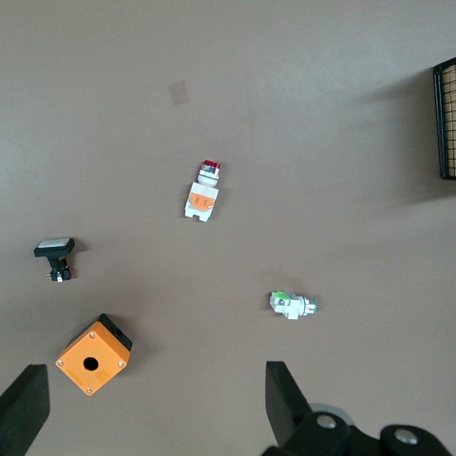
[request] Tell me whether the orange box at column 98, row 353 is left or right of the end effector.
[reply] Left
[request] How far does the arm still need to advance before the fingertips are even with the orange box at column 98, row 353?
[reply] 33.6 centimetres
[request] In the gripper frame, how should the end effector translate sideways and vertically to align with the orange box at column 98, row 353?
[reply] 10.8 centimetres to the left; 13.7 centimetres down
